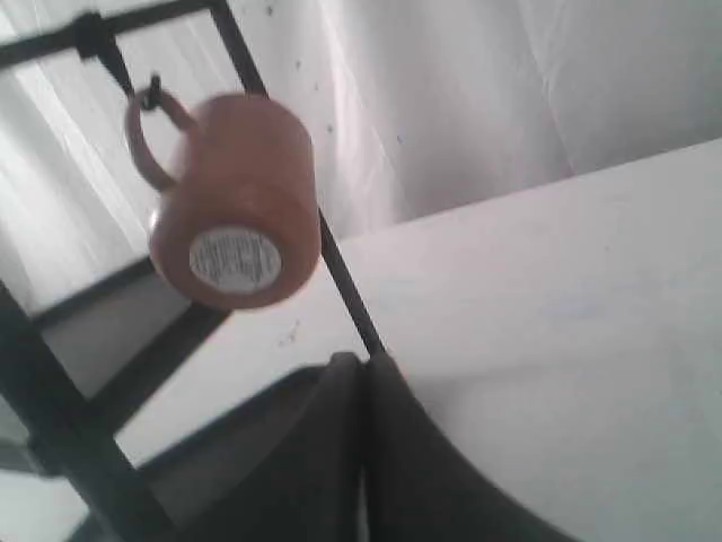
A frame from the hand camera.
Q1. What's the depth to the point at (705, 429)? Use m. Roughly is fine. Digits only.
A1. 0.32

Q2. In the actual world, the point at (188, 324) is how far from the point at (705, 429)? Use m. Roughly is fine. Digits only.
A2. 0.30

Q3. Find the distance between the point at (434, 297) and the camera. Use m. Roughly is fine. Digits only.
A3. 0.58

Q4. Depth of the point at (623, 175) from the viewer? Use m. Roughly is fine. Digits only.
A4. 0.65

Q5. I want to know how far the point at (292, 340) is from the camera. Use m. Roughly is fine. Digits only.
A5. 0.62

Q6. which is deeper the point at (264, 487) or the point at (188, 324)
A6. point at (188, 324)

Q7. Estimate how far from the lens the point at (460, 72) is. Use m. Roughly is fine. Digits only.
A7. 0.77

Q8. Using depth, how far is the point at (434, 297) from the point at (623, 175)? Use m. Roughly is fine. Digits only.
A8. 0.28

